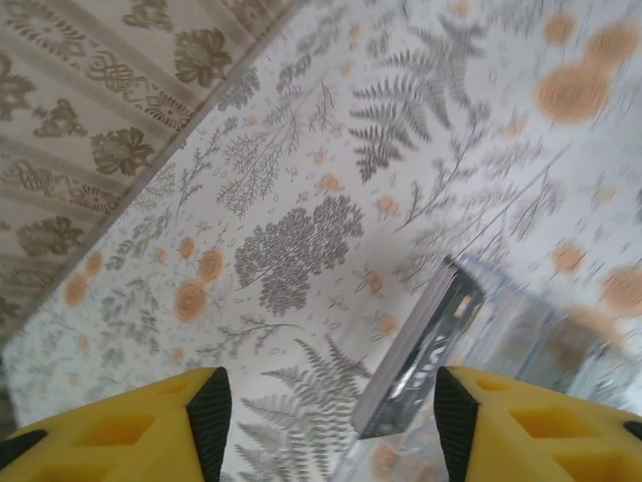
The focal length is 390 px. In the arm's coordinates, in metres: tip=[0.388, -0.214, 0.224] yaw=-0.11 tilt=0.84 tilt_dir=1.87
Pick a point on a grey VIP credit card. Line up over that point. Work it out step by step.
Grey VIP credit card: pixel (386, 407)
Spot straight below the gripper: (419, 372)
Offset right in the picture ≈ -0.015 m
Offset up in the picture ≈ -0.015 m
Picture right, in the arm's axes = (cos(yaw), sin(yaw)) = (cos(-0.11), sin(-0.11)) = (0.994, -0.110)
Picture up, in the arm's axes = (-sin(yaw), cos(yaw)) = (0.110, 0.994)
Move = offset right × picture right + offset up × picture up = -0.015 × (0.994, -0.110) + (-0.015) × (0.110, 0.994) = (-0.017, -0.013) m
New position = tip + move = (0.388, -0.214) + (-0.017, -0.013) = (0.371, -0.227) m
Distance to move = √((-0.017)² + (-0.013)²) = 0.021 m
Lined up already (within 0.02 m)? 0.021 ≥ 0.02, so no
